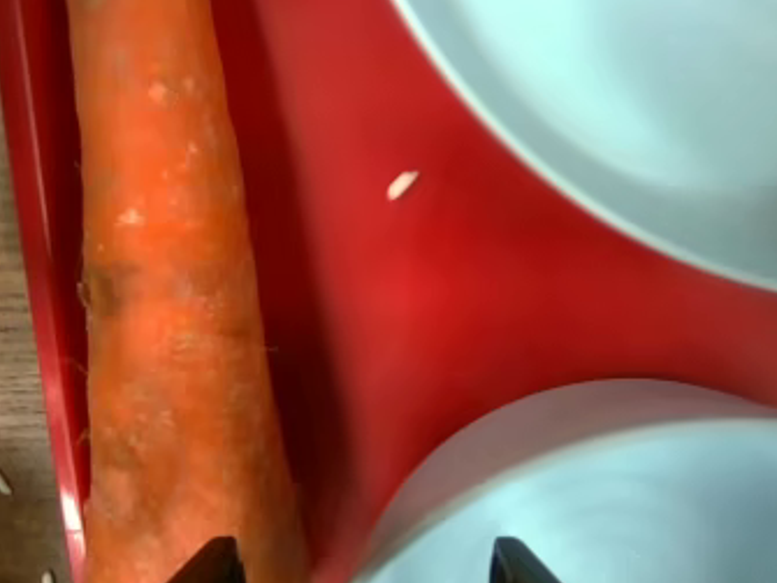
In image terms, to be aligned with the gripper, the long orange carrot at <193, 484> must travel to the right.
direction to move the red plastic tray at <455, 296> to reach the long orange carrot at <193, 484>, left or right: left
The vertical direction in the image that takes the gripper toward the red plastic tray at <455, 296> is up.
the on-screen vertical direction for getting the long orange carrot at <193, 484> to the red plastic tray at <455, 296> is up
